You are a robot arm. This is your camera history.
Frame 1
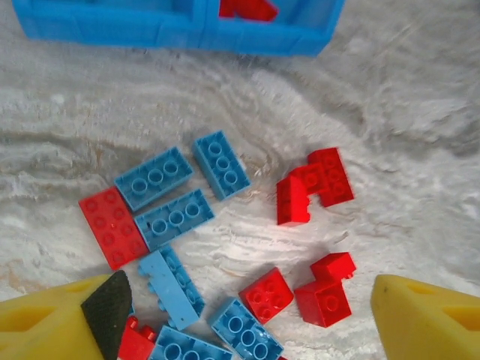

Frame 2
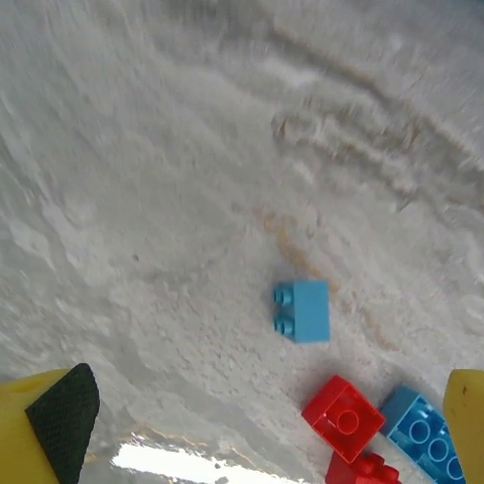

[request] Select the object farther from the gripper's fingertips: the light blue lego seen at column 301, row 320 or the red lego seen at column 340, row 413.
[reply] red lego
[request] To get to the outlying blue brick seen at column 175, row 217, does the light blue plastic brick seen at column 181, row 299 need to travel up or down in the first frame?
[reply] up
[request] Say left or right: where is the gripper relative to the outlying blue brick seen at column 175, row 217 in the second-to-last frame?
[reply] right
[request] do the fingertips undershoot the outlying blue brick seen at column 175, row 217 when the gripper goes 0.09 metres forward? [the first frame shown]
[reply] Yes.
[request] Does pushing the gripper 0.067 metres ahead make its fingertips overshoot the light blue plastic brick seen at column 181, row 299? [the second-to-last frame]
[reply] No.
